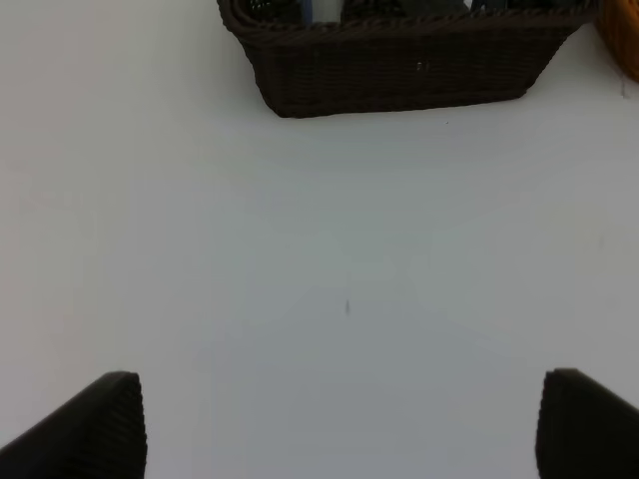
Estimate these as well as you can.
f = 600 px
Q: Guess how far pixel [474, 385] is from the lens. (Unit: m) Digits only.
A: 0.396
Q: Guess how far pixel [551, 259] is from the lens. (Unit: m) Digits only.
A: 0.456
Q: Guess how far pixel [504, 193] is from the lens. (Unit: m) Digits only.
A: 0.493
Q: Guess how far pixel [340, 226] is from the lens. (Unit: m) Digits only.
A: 0.467
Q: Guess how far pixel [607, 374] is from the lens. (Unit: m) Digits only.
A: 0.404
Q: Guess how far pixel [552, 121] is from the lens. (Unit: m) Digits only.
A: 0.544
